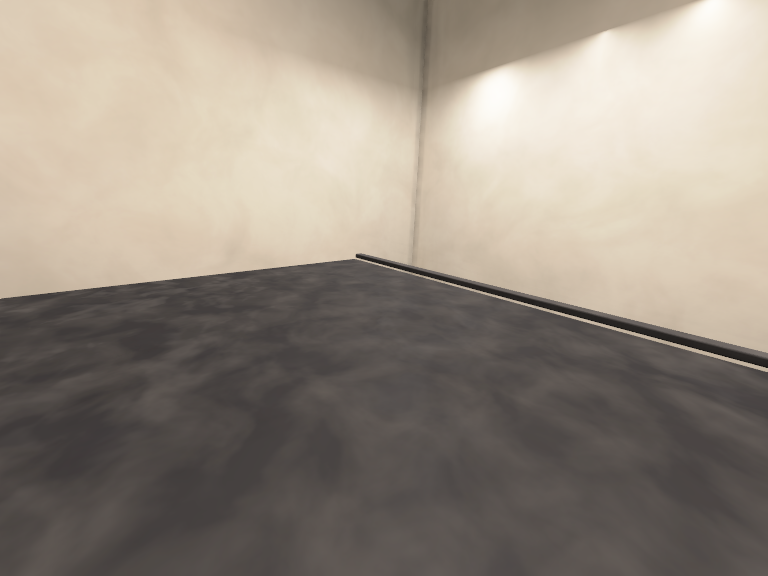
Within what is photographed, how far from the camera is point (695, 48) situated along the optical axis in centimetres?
128.9

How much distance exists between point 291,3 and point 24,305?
206.4cm

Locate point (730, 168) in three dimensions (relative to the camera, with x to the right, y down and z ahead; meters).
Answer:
(1.451, -0.500, 1.266)

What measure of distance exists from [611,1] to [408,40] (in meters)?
1.25

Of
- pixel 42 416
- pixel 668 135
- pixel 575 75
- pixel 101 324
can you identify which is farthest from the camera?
pixel 575 75

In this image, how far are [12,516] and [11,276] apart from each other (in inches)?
69.64

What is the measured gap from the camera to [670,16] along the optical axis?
1.33m

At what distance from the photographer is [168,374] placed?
210mm

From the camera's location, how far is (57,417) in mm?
166

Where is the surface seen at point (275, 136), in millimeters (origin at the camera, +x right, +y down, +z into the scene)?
(-630, -880, 1756)

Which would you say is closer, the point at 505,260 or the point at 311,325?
the point at 311,325

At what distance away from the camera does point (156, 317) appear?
0.30m

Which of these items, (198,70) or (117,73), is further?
(198,70)

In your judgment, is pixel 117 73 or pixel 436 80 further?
pixel 436 80

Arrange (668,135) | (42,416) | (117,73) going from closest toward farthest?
(42,416), (117,73), (668,135)

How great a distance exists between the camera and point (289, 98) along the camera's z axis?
1758 mm

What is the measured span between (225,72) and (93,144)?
2.271 ft

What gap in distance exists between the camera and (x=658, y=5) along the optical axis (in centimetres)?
135.1

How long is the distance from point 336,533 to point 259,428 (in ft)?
0.24

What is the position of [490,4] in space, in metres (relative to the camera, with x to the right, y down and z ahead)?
(0.667, -1.777, 1.895)

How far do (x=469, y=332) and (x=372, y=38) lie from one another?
241.8cm

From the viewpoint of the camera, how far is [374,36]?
2.02m

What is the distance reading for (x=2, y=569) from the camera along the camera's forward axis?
0.10 meters
